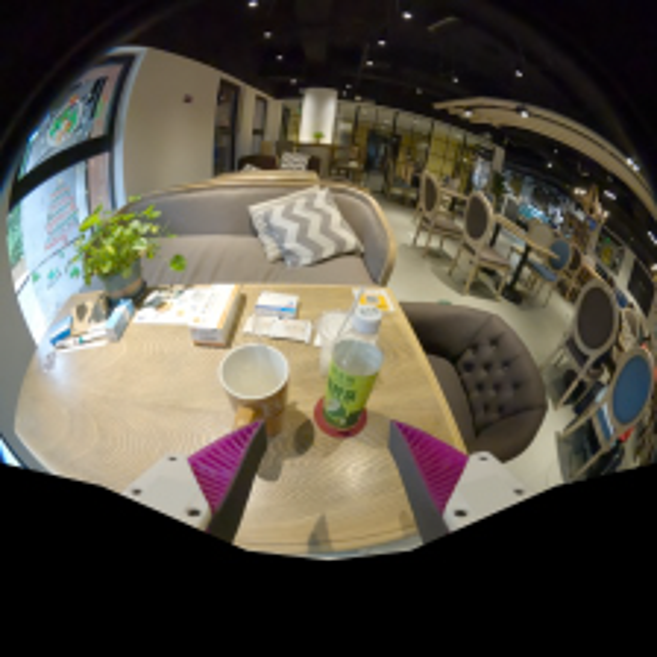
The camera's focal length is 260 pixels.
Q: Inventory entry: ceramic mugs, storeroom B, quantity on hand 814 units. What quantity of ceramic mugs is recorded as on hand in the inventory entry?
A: The recorded quantity on hand is 814 units.
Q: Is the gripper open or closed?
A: The gripper is open.
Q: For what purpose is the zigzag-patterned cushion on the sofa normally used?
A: Supporting the back when seated
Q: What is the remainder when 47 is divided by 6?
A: Five
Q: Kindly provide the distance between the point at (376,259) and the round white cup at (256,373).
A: ~0.990 m
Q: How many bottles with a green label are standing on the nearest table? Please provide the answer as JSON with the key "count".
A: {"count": 1}
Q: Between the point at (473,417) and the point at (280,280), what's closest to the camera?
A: the point at (473,417)
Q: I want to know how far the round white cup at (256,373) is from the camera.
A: ~0.353 m
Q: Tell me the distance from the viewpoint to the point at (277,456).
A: ~0.347 m
